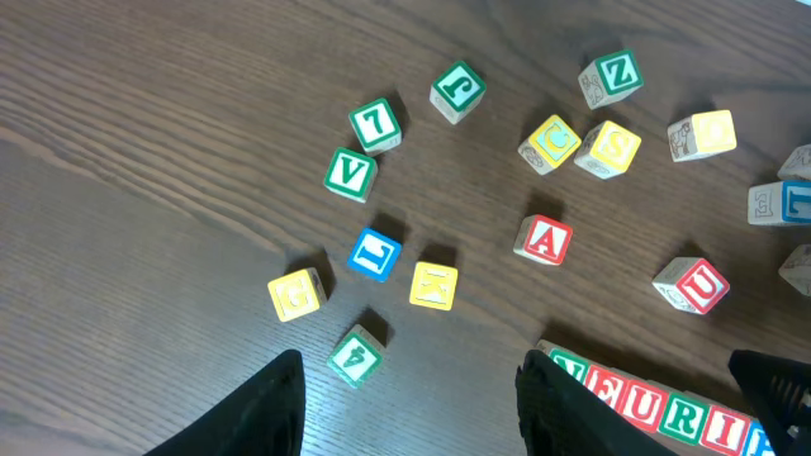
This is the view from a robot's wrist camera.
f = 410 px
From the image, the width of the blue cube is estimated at 3.2 cm.
